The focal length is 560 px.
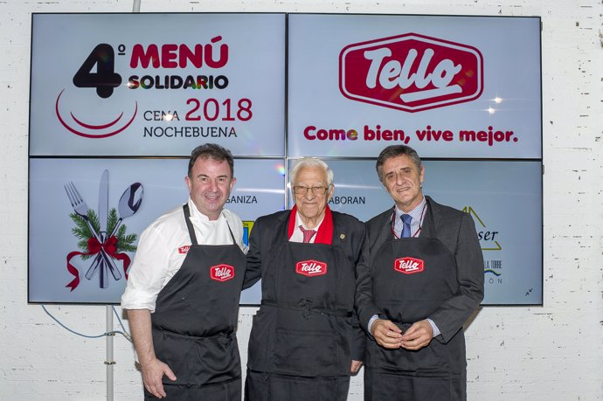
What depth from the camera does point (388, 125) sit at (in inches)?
139

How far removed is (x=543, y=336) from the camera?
3607 millimetres

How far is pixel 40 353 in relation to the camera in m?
3.62

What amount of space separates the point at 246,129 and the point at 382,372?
1.76 meters

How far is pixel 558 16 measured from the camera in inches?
142

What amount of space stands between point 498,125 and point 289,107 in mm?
1324

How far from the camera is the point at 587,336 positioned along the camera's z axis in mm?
3613

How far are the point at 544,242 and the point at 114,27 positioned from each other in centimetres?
308

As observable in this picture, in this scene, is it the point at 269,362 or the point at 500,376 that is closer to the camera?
the point at 269,362

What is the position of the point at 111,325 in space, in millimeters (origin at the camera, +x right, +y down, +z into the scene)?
(-1209, 795, 3543)

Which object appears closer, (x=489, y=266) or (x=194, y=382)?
(x=194, y=382)

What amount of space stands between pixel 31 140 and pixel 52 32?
695 millimetres

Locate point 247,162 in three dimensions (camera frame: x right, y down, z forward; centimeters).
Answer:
(-34, -24, 350)

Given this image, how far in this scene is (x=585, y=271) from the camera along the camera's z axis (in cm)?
361

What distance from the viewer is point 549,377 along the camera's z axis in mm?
3623

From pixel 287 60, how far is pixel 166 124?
861 mm

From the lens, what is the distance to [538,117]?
3525 mm

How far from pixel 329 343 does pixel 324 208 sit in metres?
0.60

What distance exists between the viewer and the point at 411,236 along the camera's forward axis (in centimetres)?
248

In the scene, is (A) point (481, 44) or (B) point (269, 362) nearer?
(B) point (269, 362)

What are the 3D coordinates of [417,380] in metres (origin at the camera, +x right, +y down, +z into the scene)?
(0.49, 0.76, 2.36)
